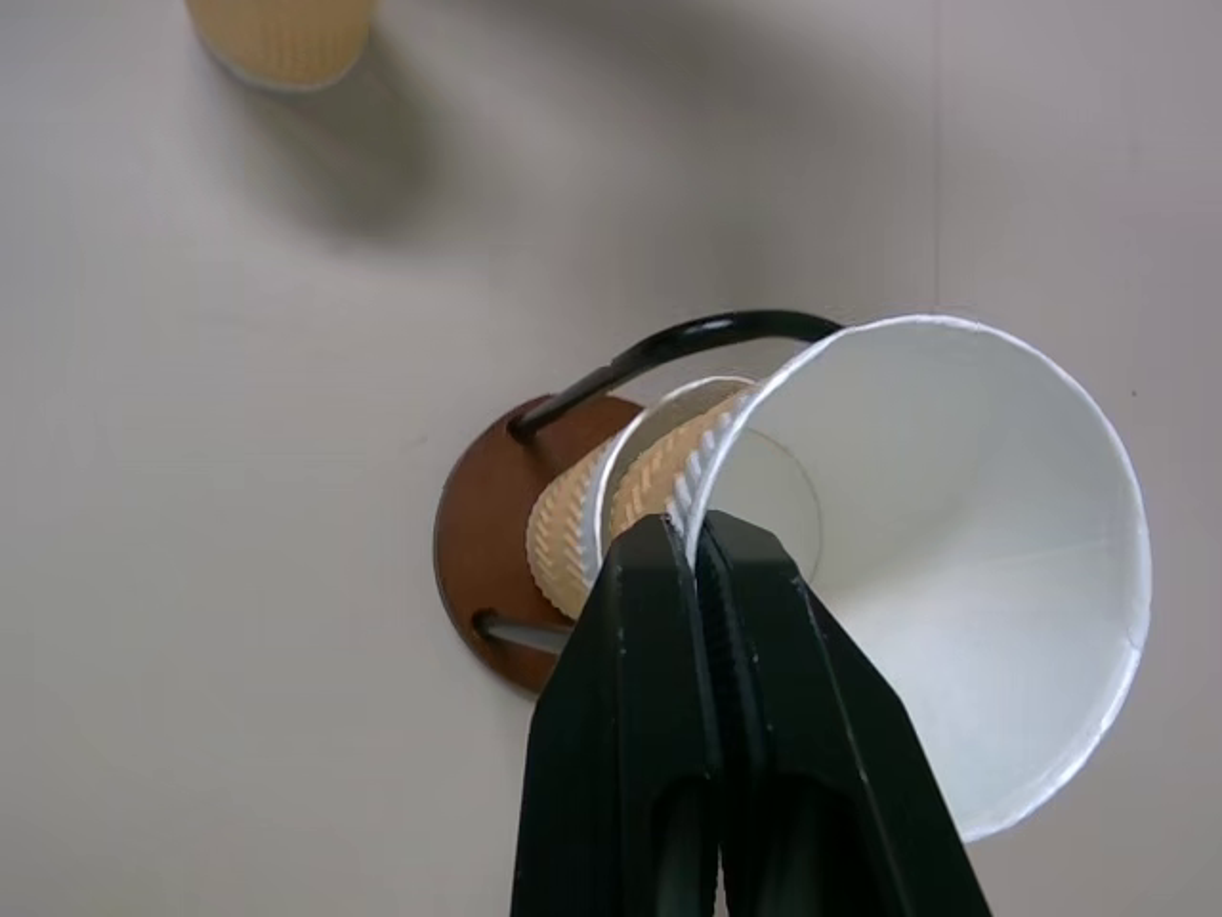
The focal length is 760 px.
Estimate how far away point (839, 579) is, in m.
0.15
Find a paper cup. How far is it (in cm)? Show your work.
Pixel: (277, 42)
Endpoints: (205, 44), (363, 44)
Span in pixels = 363 - 205 = 158 px
Actual span ≈ 4.8 cm
Depth = focal length · actual span / span in pixels = 760 · 4.8 / 158 = 23.1 cm
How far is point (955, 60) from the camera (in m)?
0.39
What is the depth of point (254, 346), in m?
0.23
